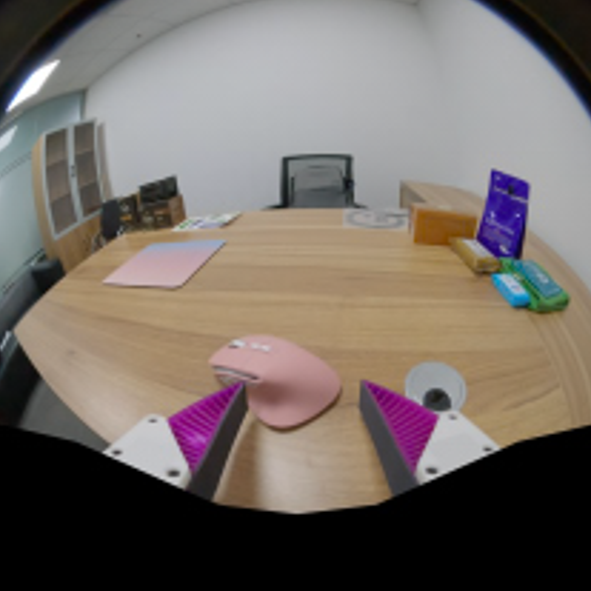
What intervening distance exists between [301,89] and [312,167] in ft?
2.470

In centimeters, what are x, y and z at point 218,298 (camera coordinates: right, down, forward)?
(-11.5, 0.5, 36.0)

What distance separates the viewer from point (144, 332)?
301 millimetres

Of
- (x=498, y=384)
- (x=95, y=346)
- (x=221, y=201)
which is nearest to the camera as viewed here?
(x=498, y=384)

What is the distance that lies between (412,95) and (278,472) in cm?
200.7

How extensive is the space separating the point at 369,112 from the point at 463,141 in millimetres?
681

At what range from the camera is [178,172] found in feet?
5.973

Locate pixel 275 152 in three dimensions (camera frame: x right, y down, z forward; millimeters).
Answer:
(-149, -1050, 1626)

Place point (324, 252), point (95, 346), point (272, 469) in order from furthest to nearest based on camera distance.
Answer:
point (324, 252) > point (95, 346) > point (272, 469)

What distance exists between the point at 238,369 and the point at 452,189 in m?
1.486

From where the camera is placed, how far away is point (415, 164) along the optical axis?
4.765 ft

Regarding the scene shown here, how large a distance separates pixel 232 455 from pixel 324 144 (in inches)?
72.10

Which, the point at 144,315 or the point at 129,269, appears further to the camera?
the point at 129,269

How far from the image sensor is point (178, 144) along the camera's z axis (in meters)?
1.670

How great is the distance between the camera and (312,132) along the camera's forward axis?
1.494m

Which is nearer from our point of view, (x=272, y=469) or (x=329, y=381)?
(x=272, y=469)

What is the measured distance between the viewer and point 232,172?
5.788 ft

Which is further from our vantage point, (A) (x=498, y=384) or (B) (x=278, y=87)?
(B) (x=278, y=87)

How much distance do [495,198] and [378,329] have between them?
16.76 inches

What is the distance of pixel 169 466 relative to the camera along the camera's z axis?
0.063 m

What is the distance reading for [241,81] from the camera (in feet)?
4.302

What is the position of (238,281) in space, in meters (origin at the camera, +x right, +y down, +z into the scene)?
(-0.093, -0.023, 0.400)

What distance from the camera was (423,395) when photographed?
197 mm
